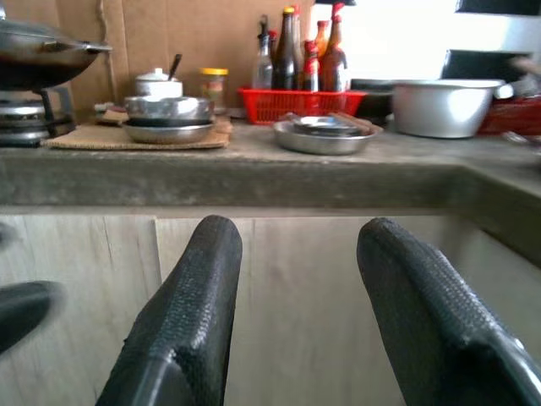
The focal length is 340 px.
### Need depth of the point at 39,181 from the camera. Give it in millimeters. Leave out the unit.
491

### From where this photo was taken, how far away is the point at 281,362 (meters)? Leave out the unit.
0.649

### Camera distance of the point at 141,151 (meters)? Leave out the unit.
0.512

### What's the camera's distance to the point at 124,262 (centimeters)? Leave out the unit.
55.1

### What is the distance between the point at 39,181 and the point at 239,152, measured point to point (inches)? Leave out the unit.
11.5

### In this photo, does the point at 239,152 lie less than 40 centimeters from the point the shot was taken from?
no

